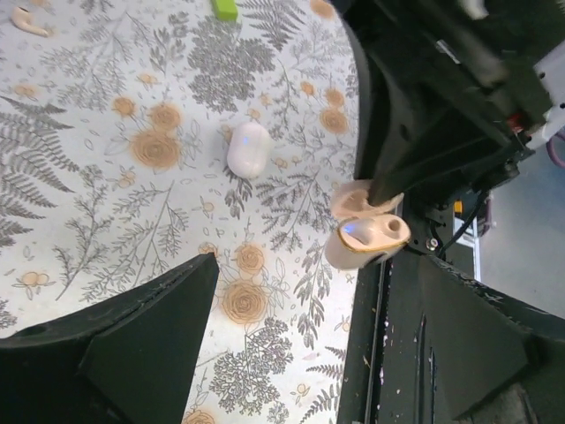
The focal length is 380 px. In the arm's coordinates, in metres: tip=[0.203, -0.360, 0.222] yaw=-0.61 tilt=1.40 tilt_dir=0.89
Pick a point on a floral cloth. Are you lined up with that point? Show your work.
Floral cloth: at (94, 193)
Going straight down, the gripper lands at: (219, 351)
Gap right in the picture ≈ -0.125 m
Gap up in the picture ≈ 0.121 m
Picture right, in the arm's axes = (cos(yaw), sin(yaw)) = (cos(-0.61), sin(-0.61)) = (0.820, -0.573)
Picture up, in the arm's axes = (-sin(yaw), cos(yaw)) = (0.573, 0.820)
Move = gap right × picture right + gap up × picture up = -0.125 × (0.820, -0.573) + 0.121 × (0.573, 0.820) = (-0.033, 0.171) m
Target = tip + move = (0.203, -0.360) + (-0.033, 0.171) = (0.170, -0.189) m
Length of the move = √((-0.033)² + 0.171²) = 0.174 m
Lined up (within 0.02 m)? 0.174 ≥ 0.02, so no
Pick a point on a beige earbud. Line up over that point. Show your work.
Beige earbud: at (18, 19)
Going straight down, the gripper lands at: (219, 351)
Gap right in the picture ≈ -0.236 m
Gap up in the picture ≈ 0.291 m
Picture right, in the arm's axes = (cos(yaw), sin(yaw)) = (cos(-0.61), sin(-0.61)) = (0.820, -0.573)
Picture up, in the arm's axes = (-sin(yaw), cos(yaw)) = (0.573, 0.820)
Move = gap right × picture right + gap up × picture up = -0.236 × (0.820, -0.573) + 0.291 × (0.573, 0.820) = (-0.027, 0.374) m
Target = tip + move = (0.203, -0.360) + (-0.027, 0.374) = (0.176, 0.014) m
Length of the move = √((-0.027)² + 0.374²) = 0.375 m
Lined up to begin with (within 0.02 m)? 0.375 ≥ 0.02, so no
